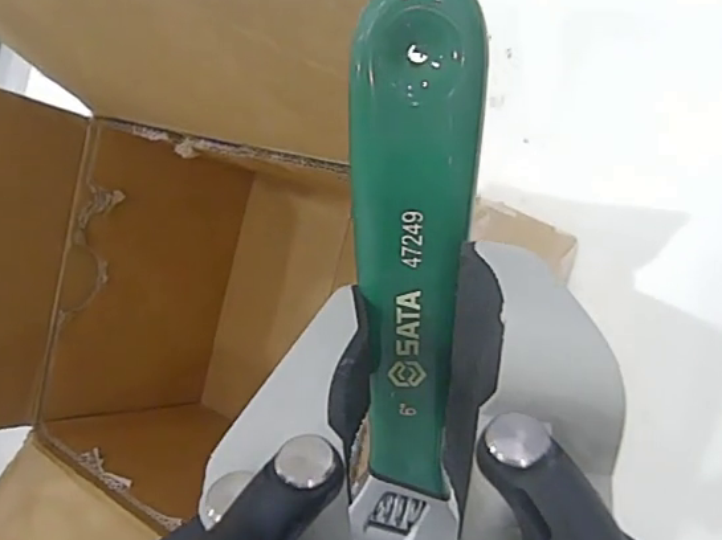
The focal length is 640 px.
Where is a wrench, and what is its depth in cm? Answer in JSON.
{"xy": [419, 152], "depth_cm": 10.0}
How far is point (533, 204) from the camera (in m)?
0.431
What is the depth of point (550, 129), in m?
0.424
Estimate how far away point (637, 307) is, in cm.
39.3
